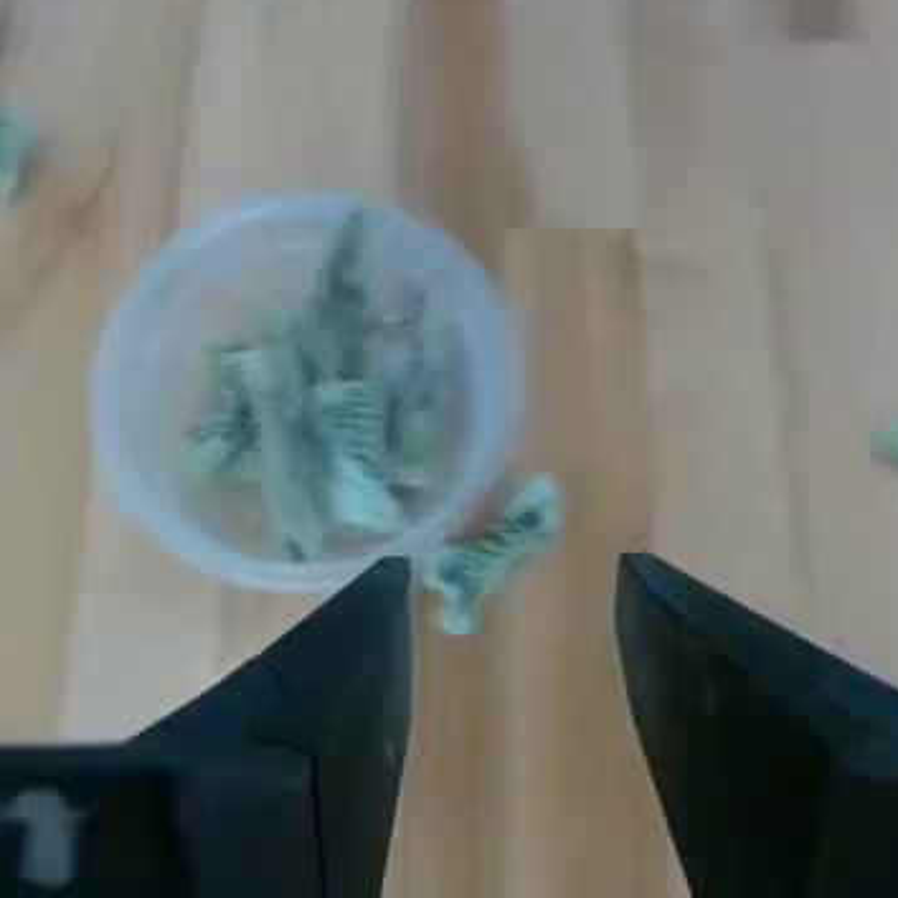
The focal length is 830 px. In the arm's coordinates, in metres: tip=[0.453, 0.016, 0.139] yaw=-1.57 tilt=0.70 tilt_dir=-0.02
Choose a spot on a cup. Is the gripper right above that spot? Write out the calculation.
Cup: pixel (305, 391)
Where the gripper would land: (478, 679)
Offset right in the picture ≈ -0.051 m
Offset up in the picture ≈ 0.078 m
Picture right, in the arm's axes = (cos(yaw), sin(yaw)) = (cos(-1.57), sin(-1.57)) = (0.001, -1.000)
Picture up, in the arm's axes = (-sin(yaw), cos(yaw)) = (1.000, 0.001)
Move = offset right × picture right + offset up × picture up = -0.051 × (0.001, -1.000) + 0.078 × (1.000, 0.001) = (0.078, 0.051) m
Goal = tip + move = (0.453, 0.016) + (0.078, 0.051) = (0.531, 0.067) m
Distance to move = √(0.078² + 0.051²) = 0.093 m
Lined up (within 0.02 m)? 0.093 ≥ 0.02, so no
